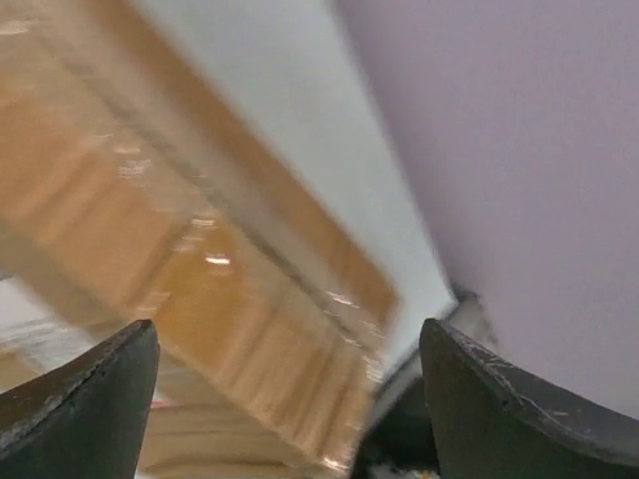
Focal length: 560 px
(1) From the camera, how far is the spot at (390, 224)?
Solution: It's 76.8 centimetres away.
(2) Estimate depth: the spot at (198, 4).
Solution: It's 60.3 centimetres away.
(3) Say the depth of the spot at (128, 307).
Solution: It's 23.0 centimetres away.
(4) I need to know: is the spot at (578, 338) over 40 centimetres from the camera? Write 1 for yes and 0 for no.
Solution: 1
